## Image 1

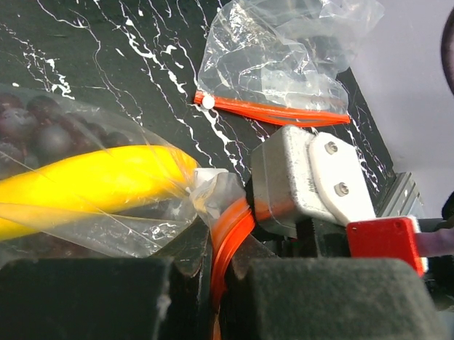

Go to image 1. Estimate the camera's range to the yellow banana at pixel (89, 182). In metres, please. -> It's 0.227 m away.
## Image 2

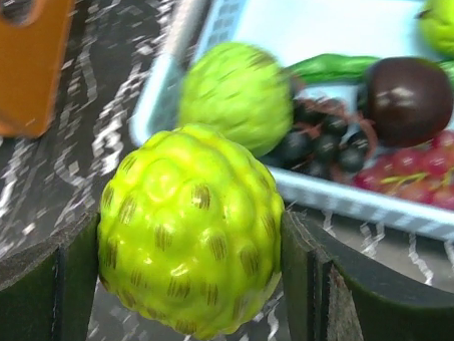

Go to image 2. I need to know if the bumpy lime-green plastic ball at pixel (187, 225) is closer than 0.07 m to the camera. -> no
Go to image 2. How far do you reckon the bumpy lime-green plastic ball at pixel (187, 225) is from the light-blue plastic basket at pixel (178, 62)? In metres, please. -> Roughly 0.184 m.
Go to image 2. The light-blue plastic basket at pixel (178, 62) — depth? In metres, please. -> The camera is 0.273 m from the light-blue plastic basket at pixel (178, 62).
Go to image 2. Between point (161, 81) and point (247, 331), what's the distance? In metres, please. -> 0.182 m or so.
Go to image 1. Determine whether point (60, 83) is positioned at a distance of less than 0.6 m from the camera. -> yes
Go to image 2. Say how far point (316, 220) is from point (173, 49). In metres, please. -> Approximately 0.159 m.
